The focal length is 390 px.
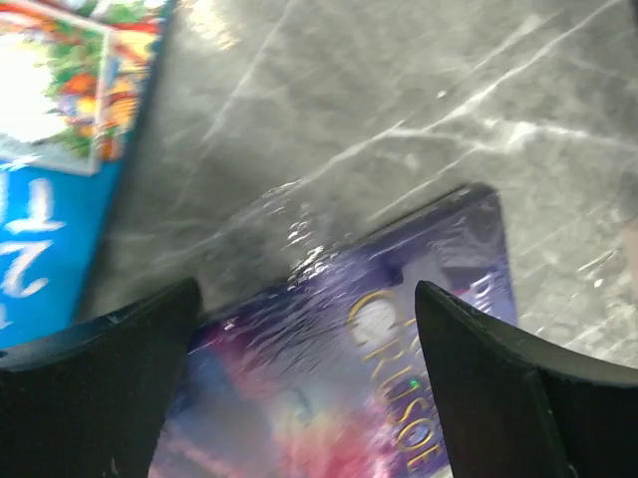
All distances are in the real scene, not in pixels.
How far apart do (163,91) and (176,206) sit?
3.9cm

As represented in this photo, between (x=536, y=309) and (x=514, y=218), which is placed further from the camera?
(x=536, y=309)

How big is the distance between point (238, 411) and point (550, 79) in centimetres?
19.4

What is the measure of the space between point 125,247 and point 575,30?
0.663 feet

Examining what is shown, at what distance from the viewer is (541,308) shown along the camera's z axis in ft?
0.734

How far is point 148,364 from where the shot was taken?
10.9 cm

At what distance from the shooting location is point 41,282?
4.52 inches

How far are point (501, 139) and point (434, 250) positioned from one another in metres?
0.061

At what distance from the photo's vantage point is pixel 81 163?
0.348 ft

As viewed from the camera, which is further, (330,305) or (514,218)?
(514,218)

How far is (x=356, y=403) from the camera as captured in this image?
174 millimetres

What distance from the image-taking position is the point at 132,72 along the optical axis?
103 mm

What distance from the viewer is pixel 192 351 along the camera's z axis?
0.144 metres

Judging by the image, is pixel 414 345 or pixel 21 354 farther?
pixel 414 345

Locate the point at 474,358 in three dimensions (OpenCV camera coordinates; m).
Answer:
(0.036, 0.027, 0.090)

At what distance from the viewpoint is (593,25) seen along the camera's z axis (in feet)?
0.544

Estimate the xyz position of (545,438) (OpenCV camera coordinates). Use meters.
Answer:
(0.037, 0.032, 0.063)
